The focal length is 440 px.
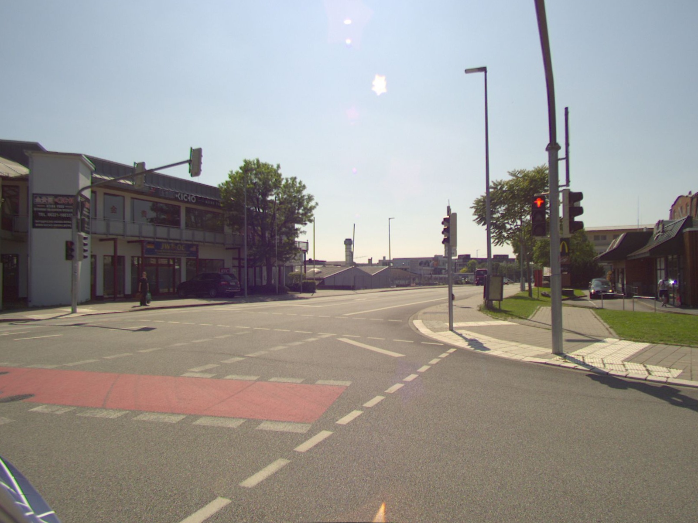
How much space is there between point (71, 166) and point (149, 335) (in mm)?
17261

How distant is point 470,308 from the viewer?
57.0 ft

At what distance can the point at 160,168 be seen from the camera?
54.1 ft

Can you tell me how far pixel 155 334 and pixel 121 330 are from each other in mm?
1238

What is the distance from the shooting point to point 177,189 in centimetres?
3367

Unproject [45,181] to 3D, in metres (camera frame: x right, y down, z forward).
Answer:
(-15.61, -4.02, 22.63)

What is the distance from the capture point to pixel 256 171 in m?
34.5

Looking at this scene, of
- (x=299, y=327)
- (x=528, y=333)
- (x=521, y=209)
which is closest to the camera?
(x=528, y=333)

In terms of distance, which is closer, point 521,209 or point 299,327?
point 299,327

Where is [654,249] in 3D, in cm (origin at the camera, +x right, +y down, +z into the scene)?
(1876, -69, 2647)

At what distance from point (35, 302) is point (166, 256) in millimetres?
10920

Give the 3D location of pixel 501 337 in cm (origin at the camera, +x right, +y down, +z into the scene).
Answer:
(356, 172, 1010)

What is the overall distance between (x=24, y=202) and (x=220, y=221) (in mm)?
12621

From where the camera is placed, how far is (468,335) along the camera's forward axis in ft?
34.7

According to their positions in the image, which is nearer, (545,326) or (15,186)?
(545,326)

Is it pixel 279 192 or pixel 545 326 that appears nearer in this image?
pixel 545 326

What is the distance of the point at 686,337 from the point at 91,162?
30864 mm

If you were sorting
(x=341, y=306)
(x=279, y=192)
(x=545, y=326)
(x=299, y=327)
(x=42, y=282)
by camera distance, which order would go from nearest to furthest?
1. (x=545, y=326)
2. (x=299, y=327)
3. (x=341, y=306)
4. (x=42, y=282)
5. (x=279, y=192)

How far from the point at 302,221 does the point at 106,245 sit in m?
15.1

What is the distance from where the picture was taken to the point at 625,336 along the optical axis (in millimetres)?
9476

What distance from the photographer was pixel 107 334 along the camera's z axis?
10475 mm

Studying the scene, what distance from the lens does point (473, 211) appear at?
30358 millimetres

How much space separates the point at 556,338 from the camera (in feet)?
31.6
